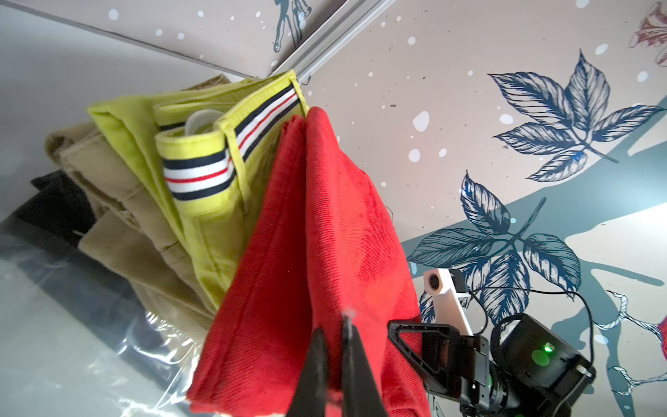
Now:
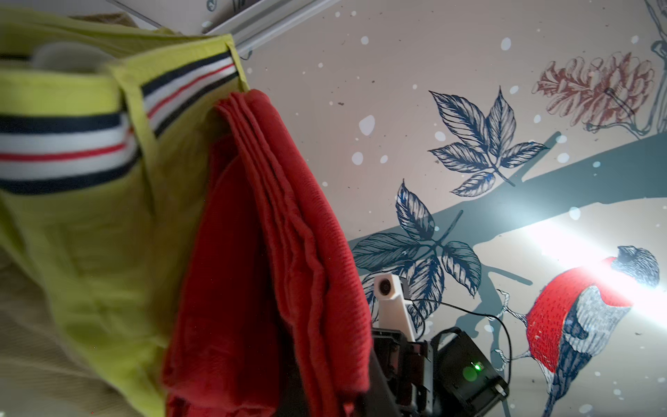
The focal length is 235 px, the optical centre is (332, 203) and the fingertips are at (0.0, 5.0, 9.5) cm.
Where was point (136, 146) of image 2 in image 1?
[233, 168]
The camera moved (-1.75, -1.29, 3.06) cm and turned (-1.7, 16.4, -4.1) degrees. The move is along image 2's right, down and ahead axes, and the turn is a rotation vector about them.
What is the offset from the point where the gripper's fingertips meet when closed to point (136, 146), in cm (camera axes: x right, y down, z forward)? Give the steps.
Match in image 1: (233, 168)
Lens distortion: small
Corrected for the turn = (233, 168) rotated by (1.7, -16.4, 4.1) degrees = (143, 142)
Parallax in x = 143 - 136 = 7 px, too small to triangulate
Depth by eye ≈ 8.2 cm
Right of the camera = (x - centre x) * depth / focal length = (136 - 332) * 8.2 / 235 = -6.8 cm
Down from the camera = (y - centre y) * depth / focal length = (146 - 203) * 8.2 / 235 = -2.0 cm
Offset = (right, down, depth) - fingertips = (-6.8, -2.0, 8.2) - (0.0, 5.0, 9.5) = (-6.8, -7.0, -1.3) cm
Would the fingertips close on that exact spot? no
